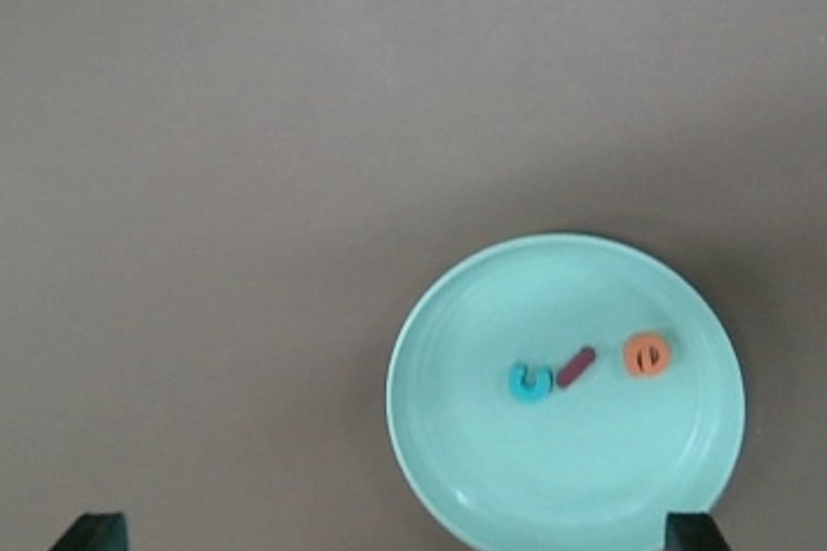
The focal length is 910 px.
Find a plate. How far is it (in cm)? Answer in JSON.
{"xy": [556, 484], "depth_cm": 52.8}
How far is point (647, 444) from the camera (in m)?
0.517
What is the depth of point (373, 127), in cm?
51.6
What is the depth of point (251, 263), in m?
0.536
